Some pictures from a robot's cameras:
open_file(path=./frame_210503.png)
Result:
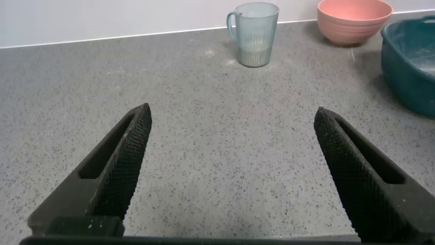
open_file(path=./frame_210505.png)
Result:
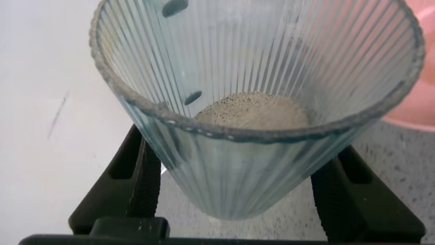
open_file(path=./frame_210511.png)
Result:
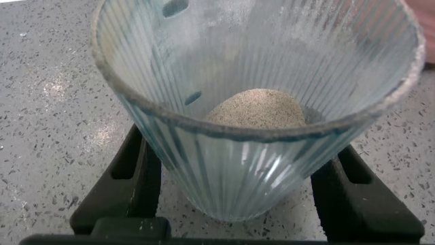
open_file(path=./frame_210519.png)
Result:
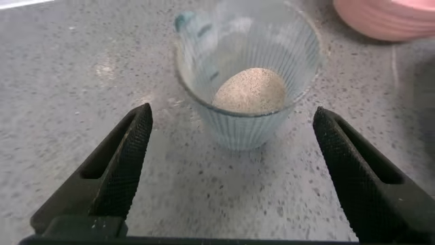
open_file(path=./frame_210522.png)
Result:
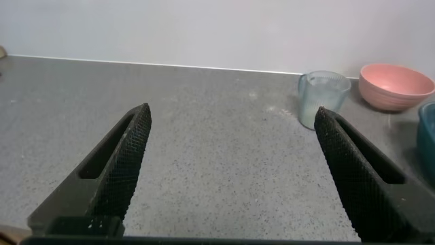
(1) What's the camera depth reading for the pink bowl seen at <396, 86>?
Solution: 54.6 cm.
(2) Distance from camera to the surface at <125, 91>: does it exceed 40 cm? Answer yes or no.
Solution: Yes.
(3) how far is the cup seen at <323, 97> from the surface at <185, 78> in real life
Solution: 40.4 cm.
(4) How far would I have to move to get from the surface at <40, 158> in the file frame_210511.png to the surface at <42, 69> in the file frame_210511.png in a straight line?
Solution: 9.2 cm.
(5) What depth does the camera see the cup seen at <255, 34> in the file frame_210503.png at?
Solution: 41.8 cm.
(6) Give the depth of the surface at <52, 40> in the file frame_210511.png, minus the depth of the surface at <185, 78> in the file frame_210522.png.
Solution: -46.0 cm.
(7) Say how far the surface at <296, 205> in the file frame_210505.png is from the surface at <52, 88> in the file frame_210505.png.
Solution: 31.5 cm.
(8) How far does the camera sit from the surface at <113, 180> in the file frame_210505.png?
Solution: 7.6 cm.
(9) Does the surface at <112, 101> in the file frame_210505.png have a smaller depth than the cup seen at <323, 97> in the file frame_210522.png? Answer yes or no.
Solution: Yes.
